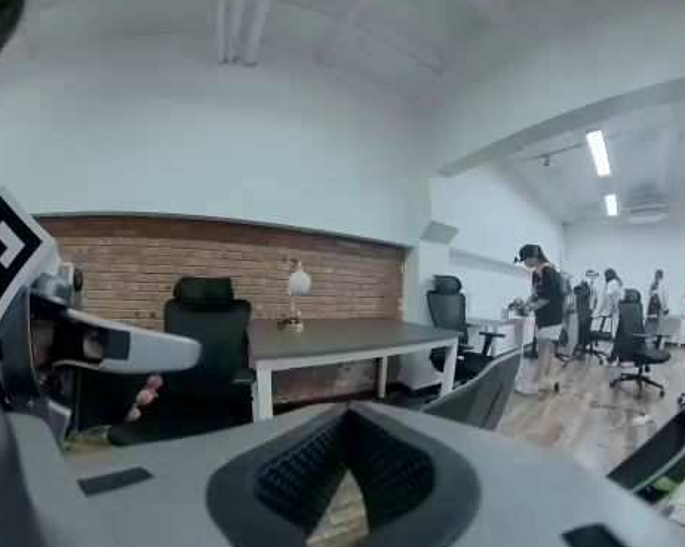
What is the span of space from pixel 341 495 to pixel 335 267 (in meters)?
1.475

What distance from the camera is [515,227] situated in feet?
9.377

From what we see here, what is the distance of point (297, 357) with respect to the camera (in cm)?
79.6

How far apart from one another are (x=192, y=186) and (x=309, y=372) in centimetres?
153.5

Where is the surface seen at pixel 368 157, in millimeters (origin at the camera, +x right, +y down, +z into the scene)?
(212, -971, 1768)

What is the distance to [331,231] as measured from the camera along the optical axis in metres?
1.629

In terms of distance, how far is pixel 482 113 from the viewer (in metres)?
1.384

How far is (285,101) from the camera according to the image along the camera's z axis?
4.857ft

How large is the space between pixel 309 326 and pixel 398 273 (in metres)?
1.034

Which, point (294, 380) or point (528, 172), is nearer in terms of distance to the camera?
point (294, 380)

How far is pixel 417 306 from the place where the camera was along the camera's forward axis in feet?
6.098

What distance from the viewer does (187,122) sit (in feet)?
3.899

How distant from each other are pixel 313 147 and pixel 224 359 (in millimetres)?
1548

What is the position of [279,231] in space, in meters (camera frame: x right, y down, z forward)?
(-0.451, -0.300, 1.567)

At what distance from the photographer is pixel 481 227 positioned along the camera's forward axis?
2.428 m

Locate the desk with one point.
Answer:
(349, 340)

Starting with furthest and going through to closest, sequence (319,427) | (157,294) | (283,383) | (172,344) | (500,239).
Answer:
1. (500,239)
2. (283,383)
3. (157,294)
4. (172,344)
5. (319,427)

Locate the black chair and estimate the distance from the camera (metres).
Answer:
(208, 355), 1.053 metres

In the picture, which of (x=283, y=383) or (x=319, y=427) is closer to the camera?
(x=319, y=427)
